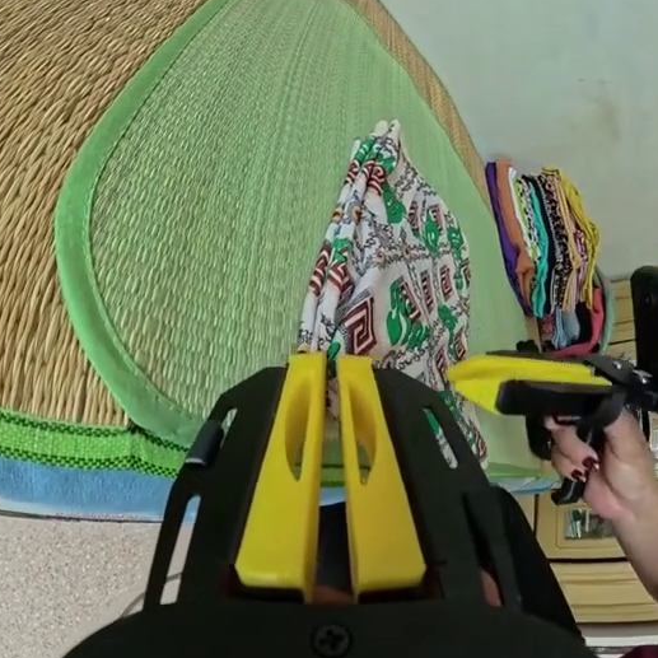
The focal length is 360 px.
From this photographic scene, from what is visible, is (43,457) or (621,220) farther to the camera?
(621,220)

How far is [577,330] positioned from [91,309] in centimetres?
235.6

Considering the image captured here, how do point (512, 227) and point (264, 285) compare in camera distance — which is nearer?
point (264, 285)

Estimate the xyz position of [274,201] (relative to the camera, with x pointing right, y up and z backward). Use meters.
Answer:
(-0.052, 0.122, -0.331)

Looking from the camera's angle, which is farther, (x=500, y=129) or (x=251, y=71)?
(x=500, y=129)

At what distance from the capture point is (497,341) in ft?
3.19

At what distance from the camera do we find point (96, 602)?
25.01 inches

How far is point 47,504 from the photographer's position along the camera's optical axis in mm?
161

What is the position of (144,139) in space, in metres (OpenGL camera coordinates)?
(-0.137, 0.145, -0.229)

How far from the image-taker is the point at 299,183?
37.3 cm

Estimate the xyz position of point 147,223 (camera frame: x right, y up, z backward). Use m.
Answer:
(-0.120, 0.072, -0.216)

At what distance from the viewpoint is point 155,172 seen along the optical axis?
0.23 m

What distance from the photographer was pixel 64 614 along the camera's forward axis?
559 millimetres

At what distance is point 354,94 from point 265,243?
0.47 metres

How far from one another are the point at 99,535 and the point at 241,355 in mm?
876

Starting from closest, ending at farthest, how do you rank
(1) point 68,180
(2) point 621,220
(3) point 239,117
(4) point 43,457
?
(4) point 43,457 < (1) point 68,180 < (3) point 239,117 < (2) point 621,220

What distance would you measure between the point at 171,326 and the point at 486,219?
134.6 centimetres

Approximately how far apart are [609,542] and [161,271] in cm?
291.9

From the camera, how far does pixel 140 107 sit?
23.0 cm

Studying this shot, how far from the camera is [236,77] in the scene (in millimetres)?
333

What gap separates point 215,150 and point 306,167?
133 mm

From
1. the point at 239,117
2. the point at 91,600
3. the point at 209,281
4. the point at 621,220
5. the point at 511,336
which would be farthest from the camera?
the point at 621,220

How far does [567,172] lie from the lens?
1.54 metres
